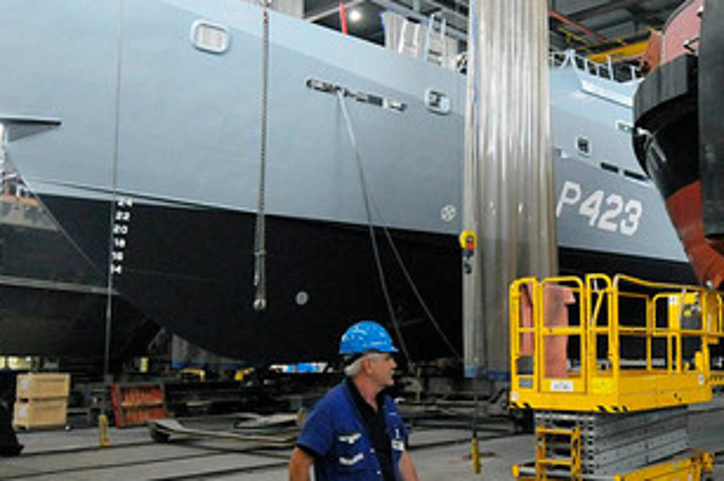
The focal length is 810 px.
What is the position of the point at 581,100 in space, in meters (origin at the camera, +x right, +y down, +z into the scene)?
(3.61, -2.29, 12.98)

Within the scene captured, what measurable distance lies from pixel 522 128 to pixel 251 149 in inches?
134

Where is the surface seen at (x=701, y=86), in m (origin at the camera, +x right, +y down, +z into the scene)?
(2.71, -1.23, 6.20)

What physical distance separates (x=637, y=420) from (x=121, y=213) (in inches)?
245

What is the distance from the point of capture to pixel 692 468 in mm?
5647

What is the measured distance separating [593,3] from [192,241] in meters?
15.5

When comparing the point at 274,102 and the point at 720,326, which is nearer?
the point at 720,326

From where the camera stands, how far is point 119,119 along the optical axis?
921 centimetres

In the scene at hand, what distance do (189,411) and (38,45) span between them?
20.6 ft

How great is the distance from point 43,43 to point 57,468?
4306mm

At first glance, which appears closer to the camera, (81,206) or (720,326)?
(720,326)

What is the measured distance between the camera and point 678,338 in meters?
5.98

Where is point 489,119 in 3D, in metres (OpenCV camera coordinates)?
(1.63, -1.52, 10.14)

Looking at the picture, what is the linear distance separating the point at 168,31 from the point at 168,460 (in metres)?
4.61

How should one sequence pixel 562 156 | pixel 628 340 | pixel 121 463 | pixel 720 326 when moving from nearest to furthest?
pixel 720 326
pixel 121 463
pixel 562 156
pixel 628 340

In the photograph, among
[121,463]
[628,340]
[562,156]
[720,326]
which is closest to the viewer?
[720,326]

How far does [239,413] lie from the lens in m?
13.0

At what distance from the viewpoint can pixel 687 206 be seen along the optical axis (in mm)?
7230

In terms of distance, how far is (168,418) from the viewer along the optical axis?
12.4m

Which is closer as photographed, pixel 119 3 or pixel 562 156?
pixel 119 3

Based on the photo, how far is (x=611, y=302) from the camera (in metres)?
5.31

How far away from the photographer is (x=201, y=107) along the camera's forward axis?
9.48 m

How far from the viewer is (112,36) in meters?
9.07
